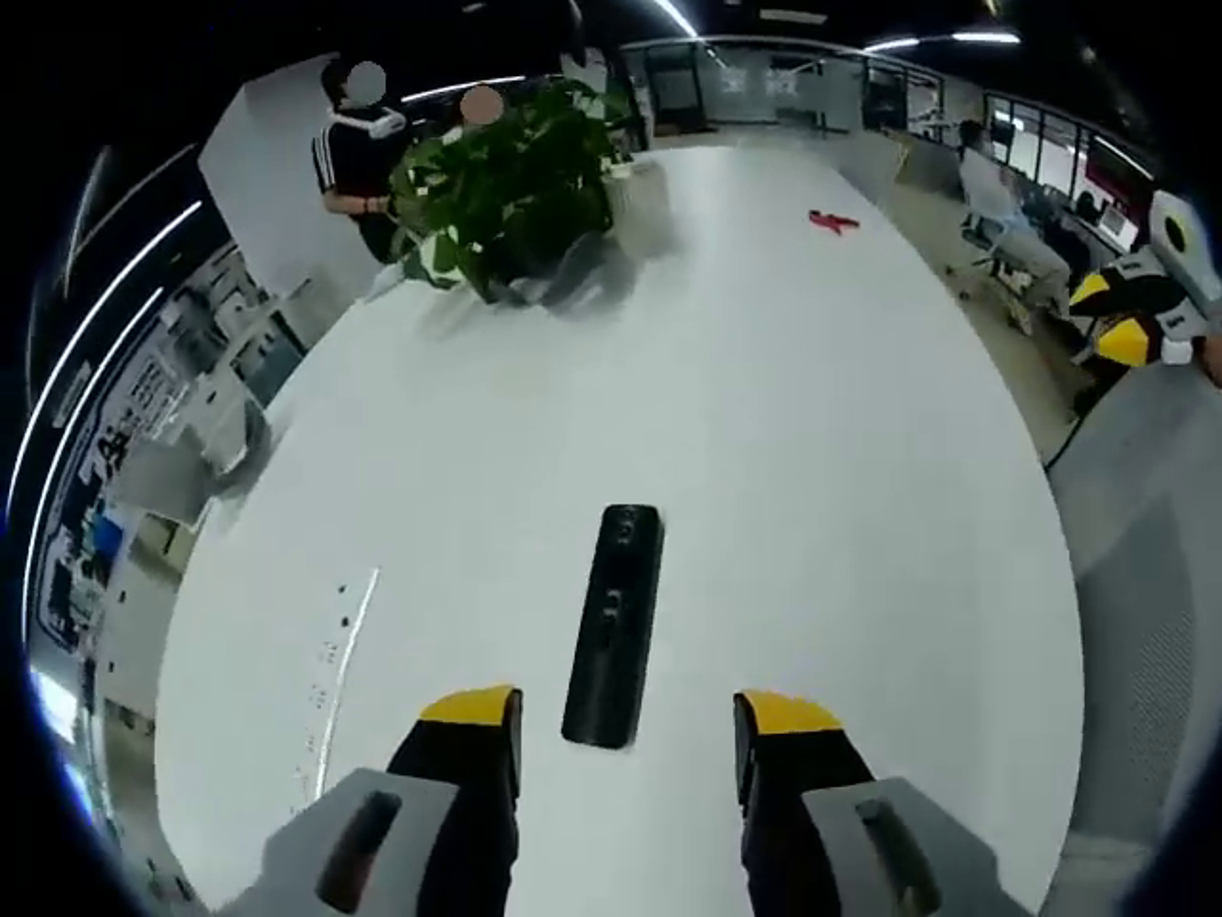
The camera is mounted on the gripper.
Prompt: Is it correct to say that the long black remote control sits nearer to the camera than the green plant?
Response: yes

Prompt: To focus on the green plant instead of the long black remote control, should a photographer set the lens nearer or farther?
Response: farther

